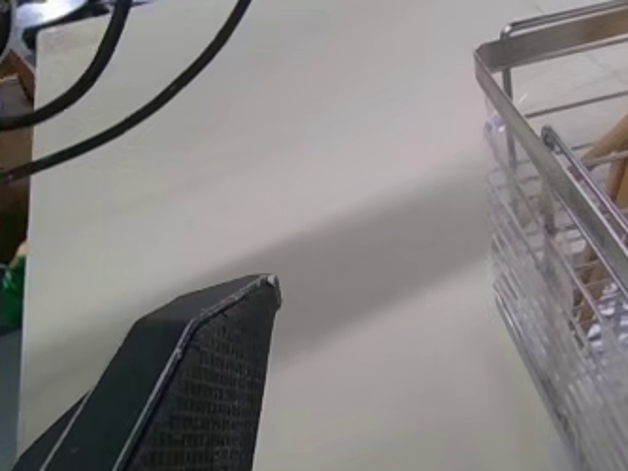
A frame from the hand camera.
What depth does the camera see the spot at pixel (427, 439) at?
=> Approximately 30.9 centimeters
please estimate depth for the spot at pixel (487, 407)
=> Approximately 31.6 centimeters
quick check: the spot at pixel (327, 338) or the spot at pixel (525, 417) closer to cam?
=> The spot at pixel (525, 417)
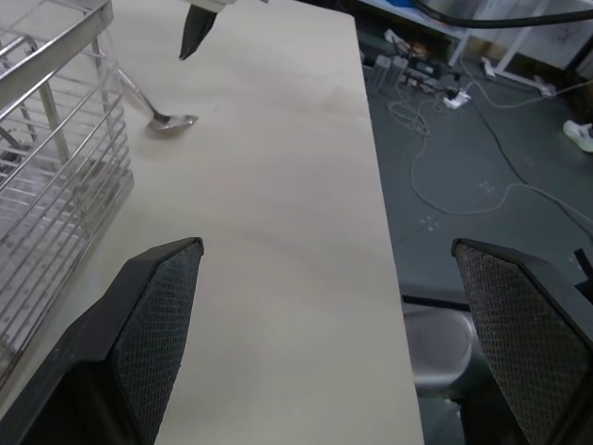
What depth does the camera see the spot at pixel (461, 336) at?
=> Approximately 40.1 centimeters
please estimate depth for the spot at pixel (90, 41)
=> Approximately 17.7 centimeters
quick check: the spot at pixel (451, 376) or the spot at pixel (558, 357) closer to cam?
=> The spot at pixel (558, 357)
